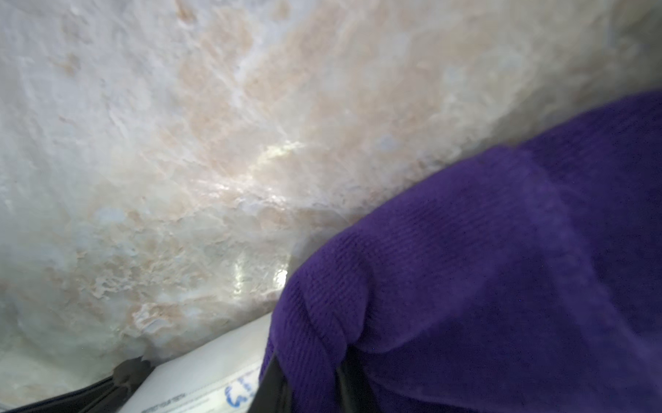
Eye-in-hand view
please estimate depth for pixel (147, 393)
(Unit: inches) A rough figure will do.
5 in.
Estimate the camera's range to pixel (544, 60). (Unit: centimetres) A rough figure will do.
6 cm.
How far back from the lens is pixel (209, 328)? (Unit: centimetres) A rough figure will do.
12 cm.
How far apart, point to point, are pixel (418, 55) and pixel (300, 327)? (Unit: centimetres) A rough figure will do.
8 cm.
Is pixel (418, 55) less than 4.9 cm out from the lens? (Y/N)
N.
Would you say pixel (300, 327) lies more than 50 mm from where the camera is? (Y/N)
Y.
